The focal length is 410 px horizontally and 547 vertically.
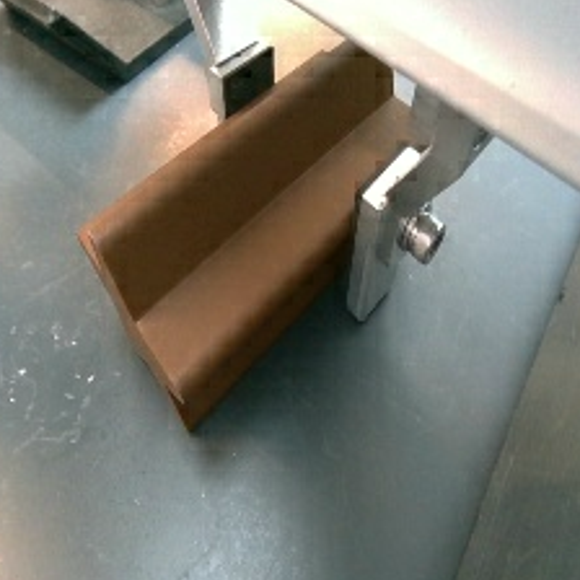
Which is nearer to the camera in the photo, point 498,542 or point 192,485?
point 498,542

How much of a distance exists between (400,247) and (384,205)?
0.068 feet

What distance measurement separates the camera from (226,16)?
14.8 cm

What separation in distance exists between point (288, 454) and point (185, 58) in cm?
17.4

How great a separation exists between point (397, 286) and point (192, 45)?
15.8cm

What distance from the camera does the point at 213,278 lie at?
12.3 cm

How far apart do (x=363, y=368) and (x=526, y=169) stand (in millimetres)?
103

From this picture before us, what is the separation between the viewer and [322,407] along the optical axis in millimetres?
123

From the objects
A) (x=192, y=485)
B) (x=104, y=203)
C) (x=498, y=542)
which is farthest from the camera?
(x=104, y=203)

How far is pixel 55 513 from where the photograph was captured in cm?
11.0

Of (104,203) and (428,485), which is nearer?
(428,485)

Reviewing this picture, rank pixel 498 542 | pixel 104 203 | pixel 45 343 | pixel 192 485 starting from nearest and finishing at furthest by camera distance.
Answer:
1. pixel 498 542
2. pixel 192 485
3. pixel 45 343
4. pixel 104 203

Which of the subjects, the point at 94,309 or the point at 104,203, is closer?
the point at 94,309

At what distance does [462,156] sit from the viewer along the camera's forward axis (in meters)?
0.100

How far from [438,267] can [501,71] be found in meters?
0.087

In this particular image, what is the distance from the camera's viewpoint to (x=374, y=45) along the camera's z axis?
0.261ft

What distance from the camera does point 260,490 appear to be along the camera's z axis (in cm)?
11.2

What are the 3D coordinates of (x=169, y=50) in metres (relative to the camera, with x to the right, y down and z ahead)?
(-0.066, -0.099, 0.222)

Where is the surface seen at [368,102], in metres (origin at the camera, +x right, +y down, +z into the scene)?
(0.031, -0.055, 0.160)

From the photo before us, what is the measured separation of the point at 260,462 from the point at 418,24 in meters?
0.090

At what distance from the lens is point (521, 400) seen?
0.114 meters

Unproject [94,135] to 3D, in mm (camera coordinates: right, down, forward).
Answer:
(-92, -54, 189)

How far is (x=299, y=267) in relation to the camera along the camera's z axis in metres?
0.126
